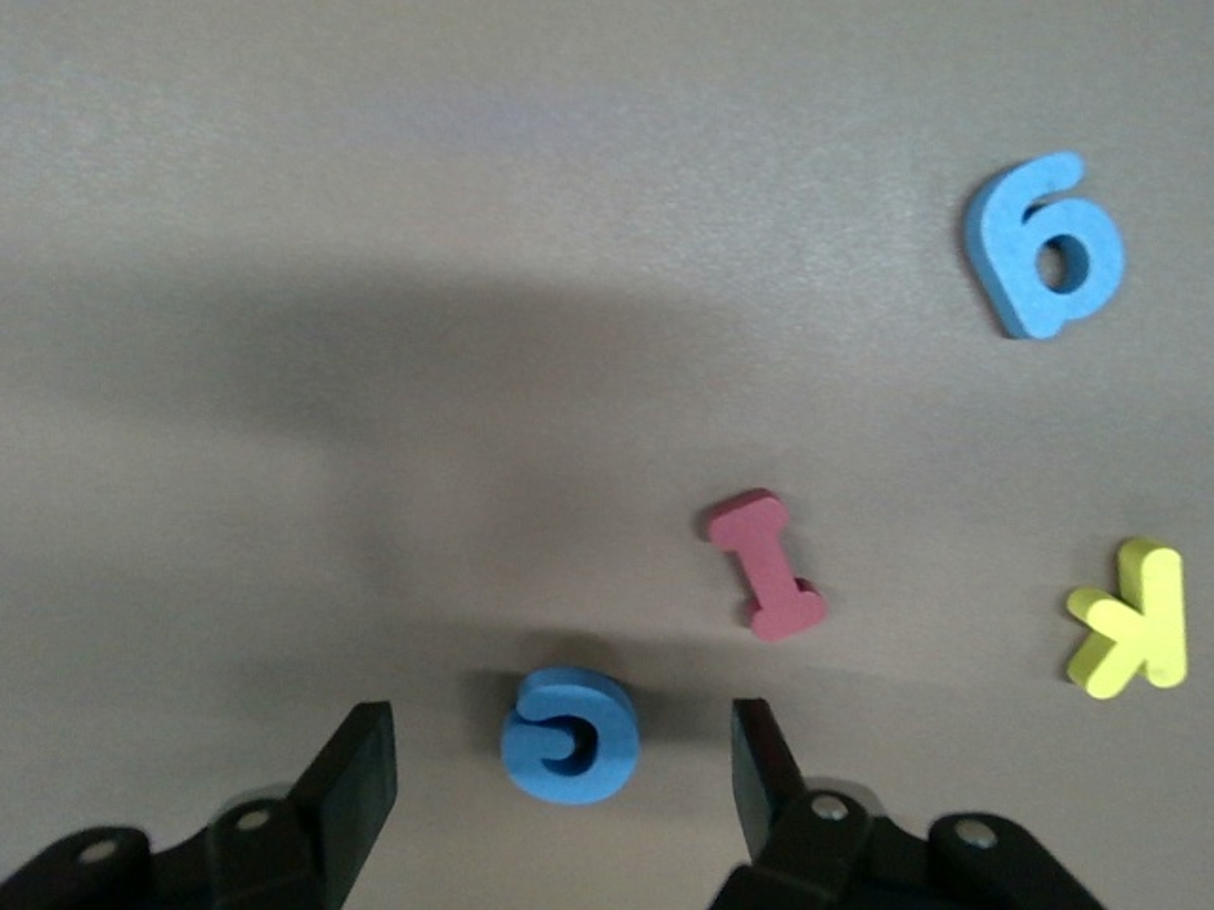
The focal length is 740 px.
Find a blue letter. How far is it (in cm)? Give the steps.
Position in the image: (568, 738)
Opposite edges: (501, 736), (640, 736)
Apparent span = 640 - 501 = 139 px
Real span ≈ 3.1 cm
Depth = focal length · real span / apparent span = 740 · 3.1 / 139 = 16.5 cm
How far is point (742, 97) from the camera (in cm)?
14.0
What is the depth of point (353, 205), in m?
0.15
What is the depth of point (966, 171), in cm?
14.3
